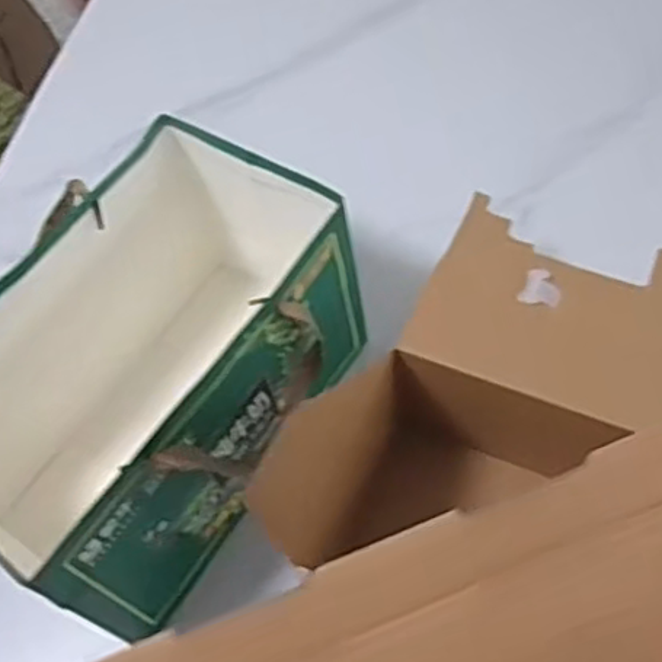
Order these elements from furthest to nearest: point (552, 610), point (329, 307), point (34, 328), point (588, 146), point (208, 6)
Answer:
point (208, 6) > point (588, 146) > point (329, 307) > point (34, 328) > point (552, 610)

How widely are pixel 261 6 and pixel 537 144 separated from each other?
1.201ft

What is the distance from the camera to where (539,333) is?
599 mm

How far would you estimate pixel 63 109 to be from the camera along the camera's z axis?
3.142ft

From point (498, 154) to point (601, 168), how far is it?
4.52 inches

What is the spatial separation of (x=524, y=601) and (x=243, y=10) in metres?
0.85

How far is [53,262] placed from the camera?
2.044 feet

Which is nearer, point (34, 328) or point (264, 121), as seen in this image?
point (34, 328)

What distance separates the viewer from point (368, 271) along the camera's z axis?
0.86 metres

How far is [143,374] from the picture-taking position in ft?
2.58

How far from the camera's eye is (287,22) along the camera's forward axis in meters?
1.00

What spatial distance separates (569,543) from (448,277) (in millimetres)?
333

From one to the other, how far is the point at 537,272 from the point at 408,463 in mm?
182

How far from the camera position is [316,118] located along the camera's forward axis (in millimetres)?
965

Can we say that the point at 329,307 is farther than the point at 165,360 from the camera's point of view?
No

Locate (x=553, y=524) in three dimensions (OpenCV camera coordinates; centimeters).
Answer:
(8.5, 7.4, 32.3)

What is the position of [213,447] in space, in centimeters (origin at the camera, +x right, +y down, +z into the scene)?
(-7.8, 7.8, 59.3)

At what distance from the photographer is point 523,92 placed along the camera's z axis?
939mm

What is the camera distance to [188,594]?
665 mm

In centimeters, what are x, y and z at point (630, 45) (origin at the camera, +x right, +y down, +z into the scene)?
(33.3, -31.8, 91.0)

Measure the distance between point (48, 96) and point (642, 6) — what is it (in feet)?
2.20

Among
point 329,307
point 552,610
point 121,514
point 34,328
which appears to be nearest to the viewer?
point 552,610
